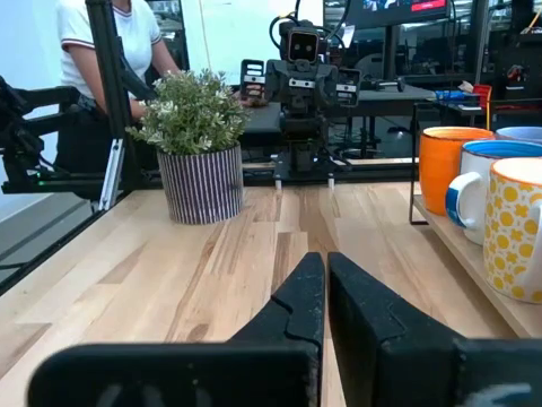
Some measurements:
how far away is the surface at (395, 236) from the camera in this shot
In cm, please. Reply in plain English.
The camera is separated from the surface at (395, 236) by 51.4 centimeters.
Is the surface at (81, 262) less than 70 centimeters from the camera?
yes
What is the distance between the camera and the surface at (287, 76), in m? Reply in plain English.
Relative to the camera, the surface at (287, 76) sits at a depth of 0.530 meters.
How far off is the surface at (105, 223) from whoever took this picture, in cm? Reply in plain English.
In this image, the depth of the surface at (105, 223) is roughly 63.3 centimeters.
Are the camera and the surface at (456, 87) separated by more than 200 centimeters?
yes
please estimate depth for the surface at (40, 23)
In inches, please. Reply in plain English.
The surface at (40, 23) lies at roughly 105.6 inches from the camera.
